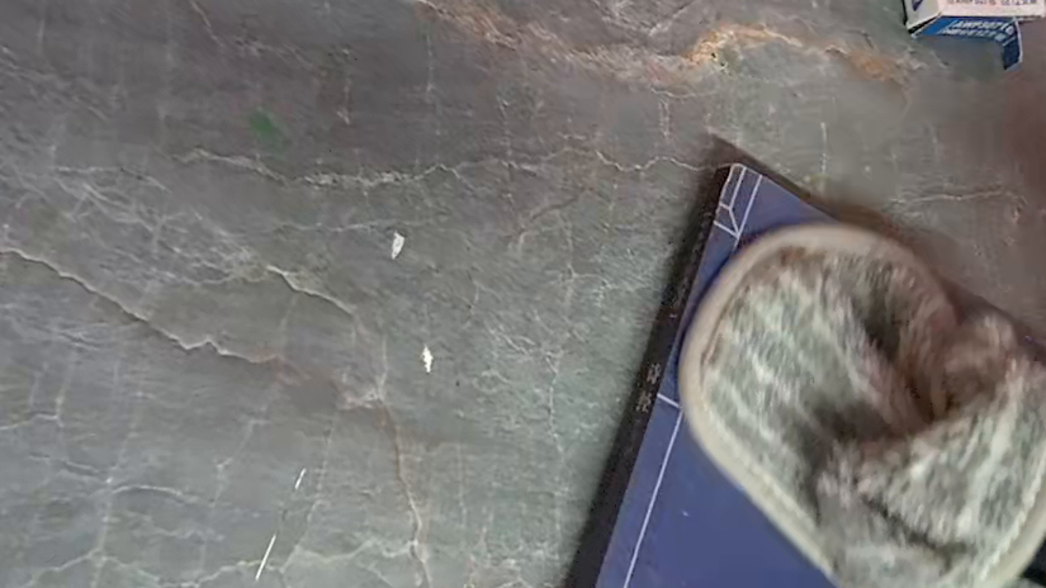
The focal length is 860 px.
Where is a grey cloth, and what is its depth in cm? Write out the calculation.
Location: (874, 402)
Edges: (777, 525), (992, 310)
Size in pixels = sqrt((992 - 777)^2 + (525 - 310)^2) = 304 px
Actual size: about 8.1 cm
Depth = focal length * actual size / size in pixels = 860 * 8.1 / 304 = 22.9 cm
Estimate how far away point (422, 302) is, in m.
0.227
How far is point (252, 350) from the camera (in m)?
0.211
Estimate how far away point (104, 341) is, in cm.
20.1
